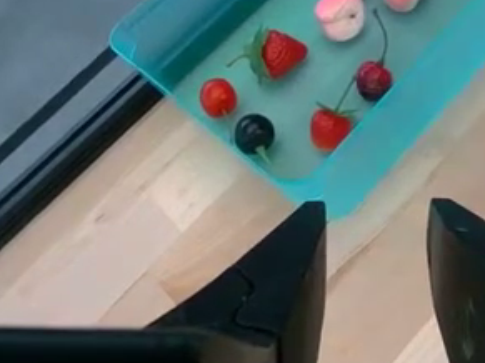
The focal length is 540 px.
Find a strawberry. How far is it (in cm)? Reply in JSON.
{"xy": [274, 52], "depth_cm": 34.9}
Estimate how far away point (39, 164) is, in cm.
37.0
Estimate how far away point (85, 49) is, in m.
1.831
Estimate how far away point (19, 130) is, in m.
1.706
